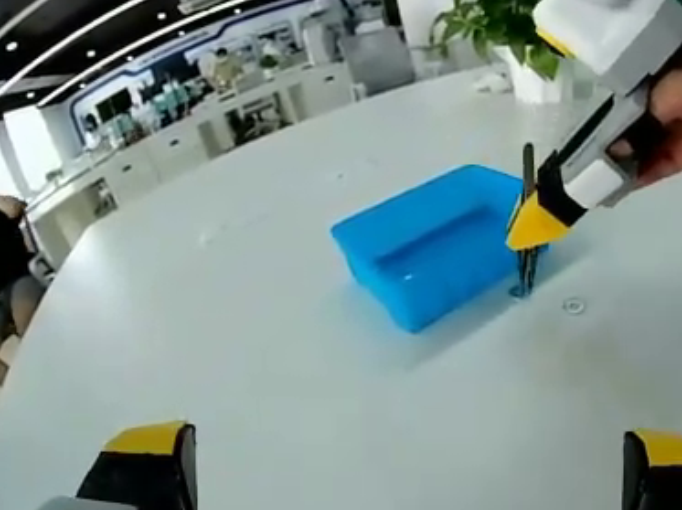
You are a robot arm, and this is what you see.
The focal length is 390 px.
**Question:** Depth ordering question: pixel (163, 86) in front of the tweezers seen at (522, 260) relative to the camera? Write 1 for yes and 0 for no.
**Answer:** 0

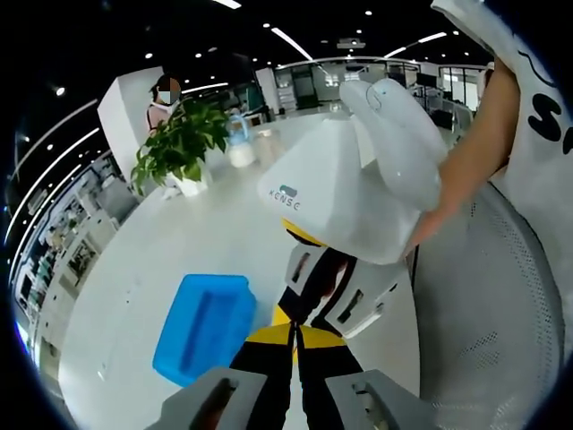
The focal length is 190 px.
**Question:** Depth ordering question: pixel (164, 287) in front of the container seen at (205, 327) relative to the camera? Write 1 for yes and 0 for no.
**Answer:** 0

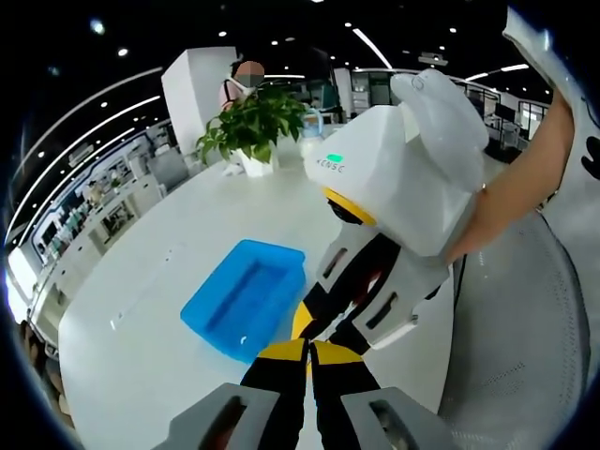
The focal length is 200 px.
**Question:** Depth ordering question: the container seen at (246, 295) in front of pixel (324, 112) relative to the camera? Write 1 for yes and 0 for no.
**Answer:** 1

